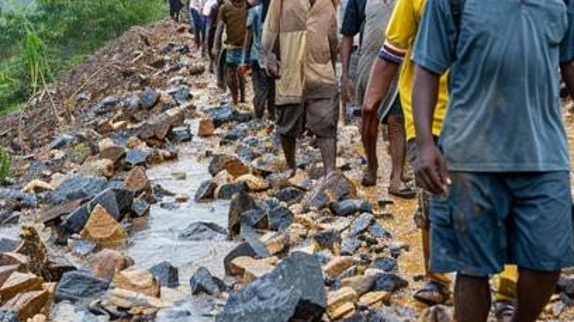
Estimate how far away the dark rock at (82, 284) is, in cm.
545.3
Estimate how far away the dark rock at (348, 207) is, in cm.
653.5
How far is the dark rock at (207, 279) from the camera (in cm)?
534.0
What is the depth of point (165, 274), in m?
5.62
